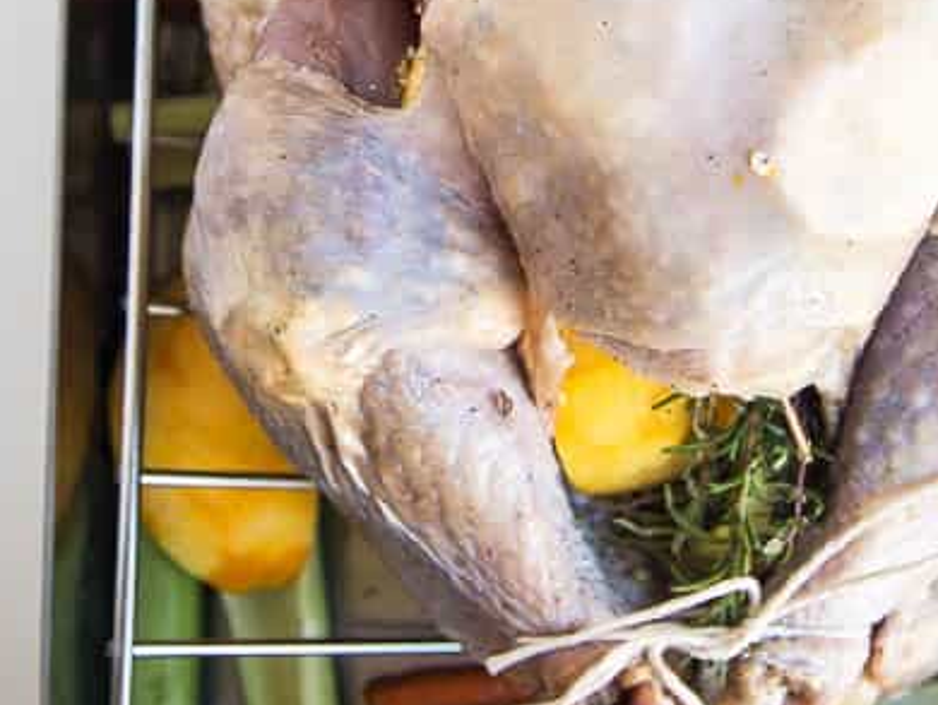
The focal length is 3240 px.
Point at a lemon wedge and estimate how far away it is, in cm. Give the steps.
Position in the image: (217, 448)
Opposite edges: (152, 326), (265, 588)
Apparent size = √((265 - 152)² + (588 - 326)²) = 285 px
Real size ≈ 7.2 cm
Distance = focal length × real size / apparent size = 3240 × 7.2 / 285 = 81.9 cm
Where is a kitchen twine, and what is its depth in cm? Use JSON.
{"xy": [715, 643], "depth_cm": 70.4}
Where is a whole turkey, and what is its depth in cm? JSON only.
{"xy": [713, 34], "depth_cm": 66.9}
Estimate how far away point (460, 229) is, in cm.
70.1
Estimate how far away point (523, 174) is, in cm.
68.7
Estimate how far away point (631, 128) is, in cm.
67.1
